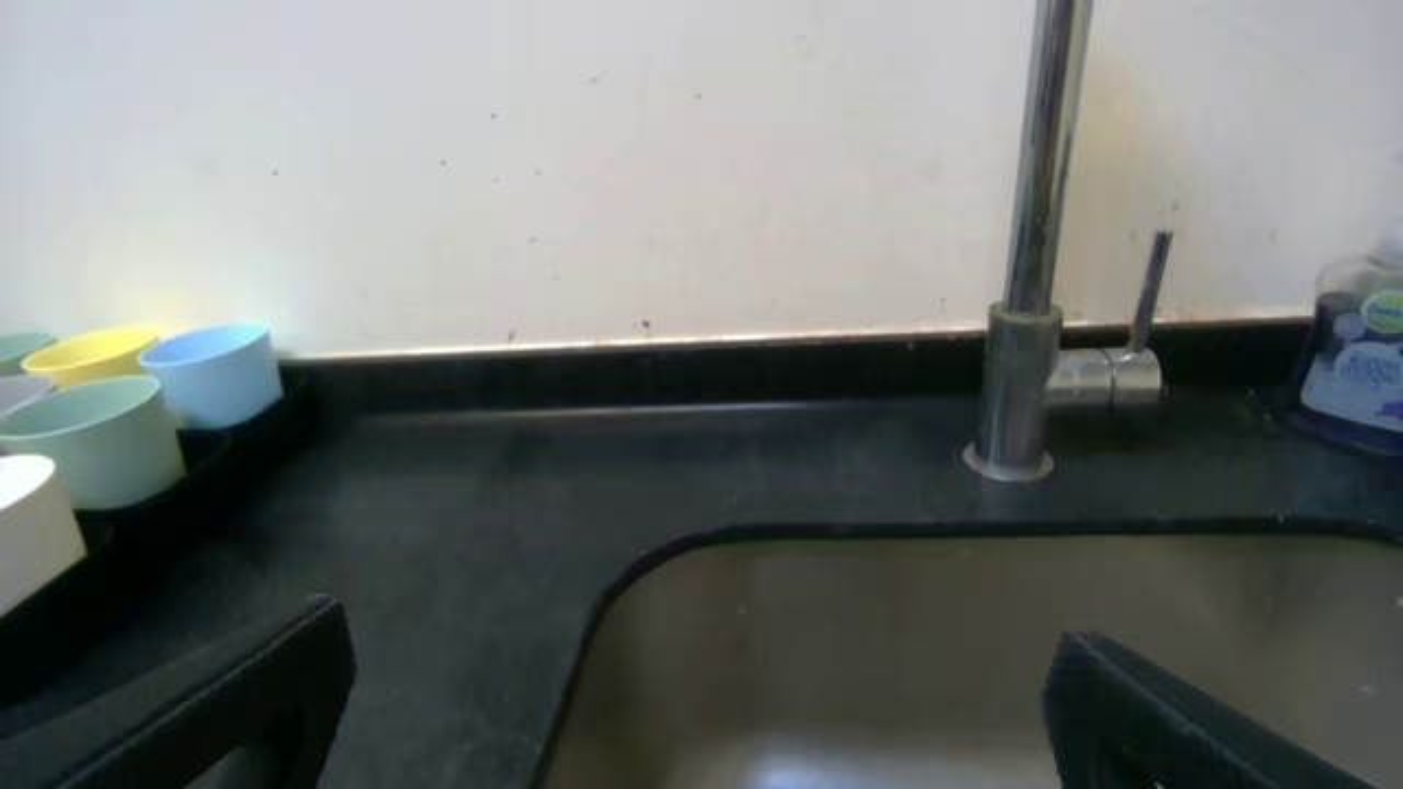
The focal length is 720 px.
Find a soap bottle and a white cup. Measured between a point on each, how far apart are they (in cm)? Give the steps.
Soap bottle: at (1347, 384), depth ≈ 41.5 cm
White cup: at (40, 538), depth ≈ 33.0 cm
Difference across the image ≈ 68.6 cm
Depth difference = 41.5 - 33.0 = 8.5 cm
Total distance = sqrt(difference across the image^2 + depth difference^2) = sqrt(68.6^2 + 8.5^2) = 69.1 cm
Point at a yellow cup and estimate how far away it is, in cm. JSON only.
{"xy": [90, 358], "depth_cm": 51.7}
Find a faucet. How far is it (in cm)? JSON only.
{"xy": [1040, 375], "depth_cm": 38.7}
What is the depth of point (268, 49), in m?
0.457
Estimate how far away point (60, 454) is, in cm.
38.6
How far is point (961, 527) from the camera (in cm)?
38.6
